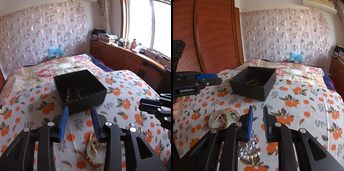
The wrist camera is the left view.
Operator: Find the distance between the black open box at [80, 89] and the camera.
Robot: ~298 millimeters
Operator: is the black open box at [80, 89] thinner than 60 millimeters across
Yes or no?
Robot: no
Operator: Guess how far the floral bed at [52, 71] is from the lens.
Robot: ~1033 millimeters
